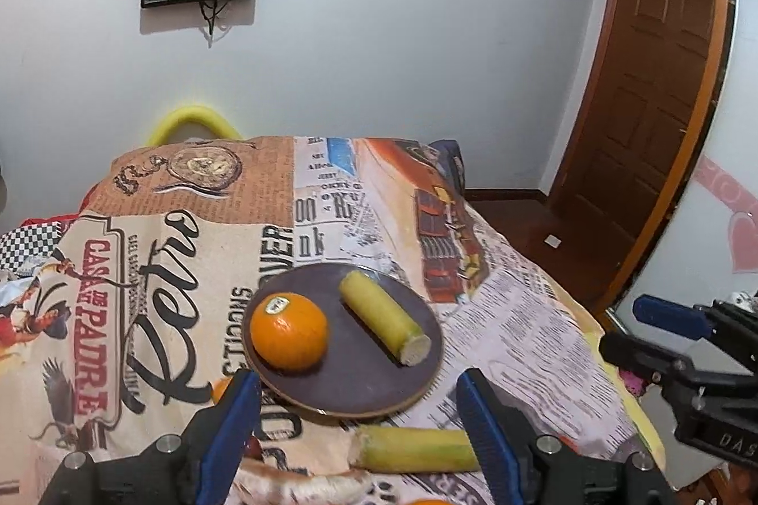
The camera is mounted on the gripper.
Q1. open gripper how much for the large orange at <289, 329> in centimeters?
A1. about 6.7 cm

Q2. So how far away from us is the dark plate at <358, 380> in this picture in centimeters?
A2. about 30.4 cm

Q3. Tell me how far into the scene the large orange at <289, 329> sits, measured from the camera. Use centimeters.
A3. about 27.2 cm

